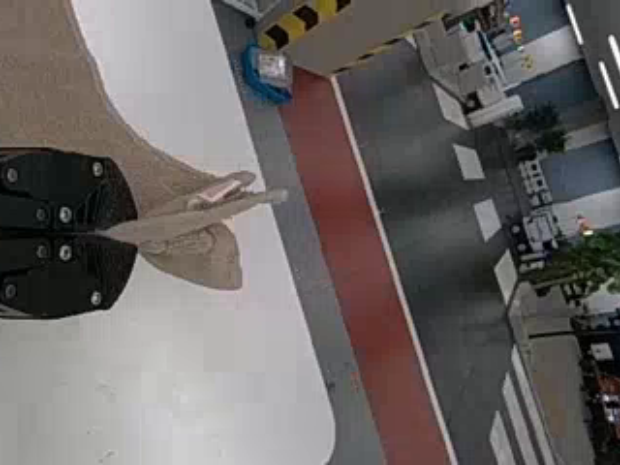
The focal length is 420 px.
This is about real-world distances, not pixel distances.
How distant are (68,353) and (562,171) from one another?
13.970m

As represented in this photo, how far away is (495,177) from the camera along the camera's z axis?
848.5 centimetres

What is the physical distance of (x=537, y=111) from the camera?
39.735 ft

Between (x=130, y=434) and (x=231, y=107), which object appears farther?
(x=231, y=107)

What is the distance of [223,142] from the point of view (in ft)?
1.528

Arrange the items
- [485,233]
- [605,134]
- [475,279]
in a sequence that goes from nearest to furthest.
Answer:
[475,279]
[485,233]
[605,134]

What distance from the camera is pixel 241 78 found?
80.23 inches

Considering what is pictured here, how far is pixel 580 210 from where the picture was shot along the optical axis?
39.412 ft

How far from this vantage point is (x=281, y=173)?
2.187m

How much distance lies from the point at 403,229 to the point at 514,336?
3307 millimetres

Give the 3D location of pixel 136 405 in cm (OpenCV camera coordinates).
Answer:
(-13.0, 13.0, 30.6)

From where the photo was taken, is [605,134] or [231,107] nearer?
[231,107]

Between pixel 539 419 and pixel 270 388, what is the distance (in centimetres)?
615.7

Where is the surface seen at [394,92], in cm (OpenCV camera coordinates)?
(85.0, -143.7, 435.6)

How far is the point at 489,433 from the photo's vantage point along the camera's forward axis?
12.337ft

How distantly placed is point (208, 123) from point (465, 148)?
7089 millimetres

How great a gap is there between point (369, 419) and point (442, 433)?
1006mm

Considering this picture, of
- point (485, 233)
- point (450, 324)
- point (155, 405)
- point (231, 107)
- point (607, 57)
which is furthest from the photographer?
point (607, 57)

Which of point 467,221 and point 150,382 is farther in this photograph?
point 467,221

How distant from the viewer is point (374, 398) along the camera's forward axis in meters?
2.355

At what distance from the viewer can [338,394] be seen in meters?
2.081

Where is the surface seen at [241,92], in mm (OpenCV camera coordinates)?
(-341, -689, 2038)

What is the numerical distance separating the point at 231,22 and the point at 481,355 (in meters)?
3.740
